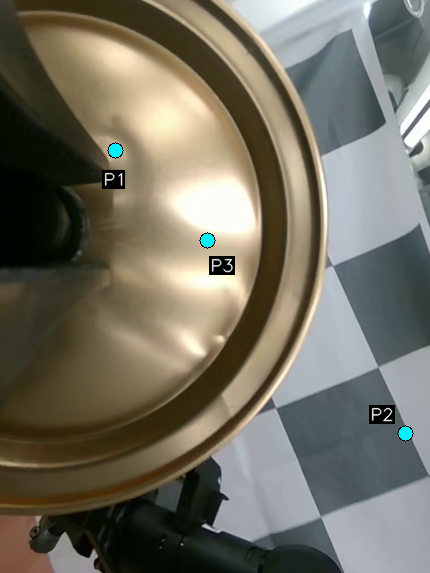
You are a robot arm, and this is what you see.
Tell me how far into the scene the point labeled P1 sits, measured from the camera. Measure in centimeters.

14.0 centimetres

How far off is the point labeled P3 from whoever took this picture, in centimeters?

14.7 centimetres

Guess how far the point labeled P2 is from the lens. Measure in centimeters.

61.9 centimetres

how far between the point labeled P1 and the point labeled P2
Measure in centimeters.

61.4 centimetres

